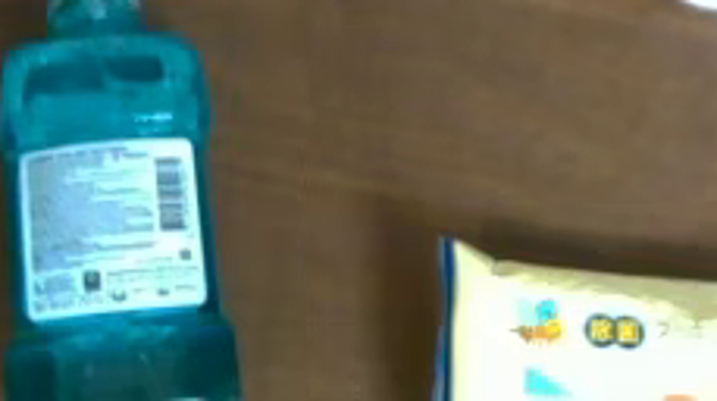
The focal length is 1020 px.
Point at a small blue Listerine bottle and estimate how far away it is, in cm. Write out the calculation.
Pixel: (120, 355)
Edges: (11, 187), (205, 183)
Span in the image = √((205 − 11)² + (187 − 183)²) = 194 px
True span ≈ 6.4 cm
Distance = focal length × true span / span in the image = 1020 × 6.4 / 194 = 33.6 cm
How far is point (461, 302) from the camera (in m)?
0.345
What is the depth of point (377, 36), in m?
0.398
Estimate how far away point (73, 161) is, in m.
0.337
